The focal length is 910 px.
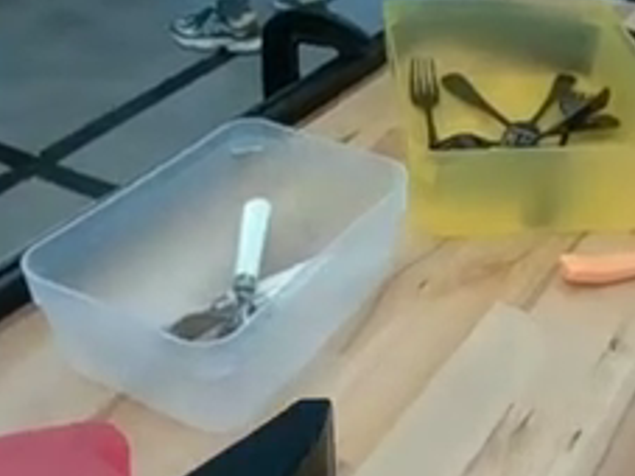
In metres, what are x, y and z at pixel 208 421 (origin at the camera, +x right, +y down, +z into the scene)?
(-0.051, 0.088, 0.443)

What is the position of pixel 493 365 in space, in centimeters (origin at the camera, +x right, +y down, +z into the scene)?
(9.5, 6.8, 47.7)

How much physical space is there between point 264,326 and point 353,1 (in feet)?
8.824

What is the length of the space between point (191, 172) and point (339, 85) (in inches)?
8.69

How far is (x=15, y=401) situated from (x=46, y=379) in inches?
0.75

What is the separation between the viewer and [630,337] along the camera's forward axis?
49.0 cm

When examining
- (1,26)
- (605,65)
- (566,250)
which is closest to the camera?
(566,250)

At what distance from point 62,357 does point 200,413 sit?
0.097 m

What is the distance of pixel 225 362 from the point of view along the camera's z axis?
42.2 centimetres

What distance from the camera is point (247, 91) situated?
256.1 centimetres

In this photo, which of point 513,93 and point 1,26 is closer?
point 513,93

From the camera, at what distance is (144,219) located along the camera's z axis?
52.3cm

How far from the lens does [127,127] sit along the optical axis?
2.406 meters

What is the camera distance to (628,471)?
0.413m

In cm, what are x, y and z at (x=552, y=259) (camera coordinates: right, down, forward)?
(14.7, 1.3, 55.3)

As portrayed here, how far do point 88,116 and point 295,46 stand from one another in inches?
70.36

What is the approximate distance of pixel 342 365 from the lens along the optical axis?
19.00 inches

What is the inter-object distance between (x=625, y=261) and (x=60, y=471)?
1.105 feet

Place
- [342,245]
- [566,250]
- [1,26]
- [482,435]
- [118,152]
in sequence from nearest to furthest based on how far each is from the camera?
[482,435]
[342,245]
[566,250]
[118,152]
[1,26]

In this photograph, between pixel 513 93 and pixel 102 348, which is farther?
pixel 513 93

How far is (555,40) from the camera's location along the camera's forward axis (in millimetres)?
754

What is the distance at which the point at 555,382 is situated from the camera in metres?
0.464

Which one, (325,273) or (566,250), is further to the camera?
(566,250)
